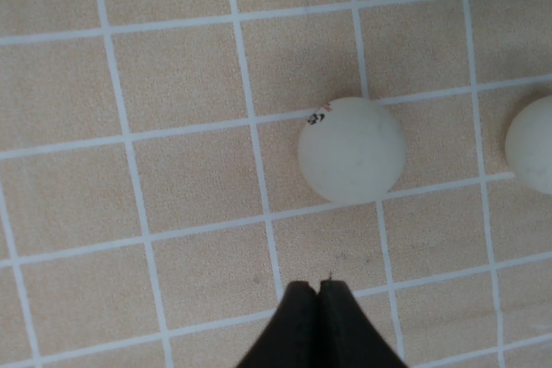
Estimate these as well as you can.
Is the smooth round white ball near 351,138's width under 20 mm?
no

Compute the depth of the smooth round white ball near 351,138 in camera coordinates. (Unit: mm) Number only.
175

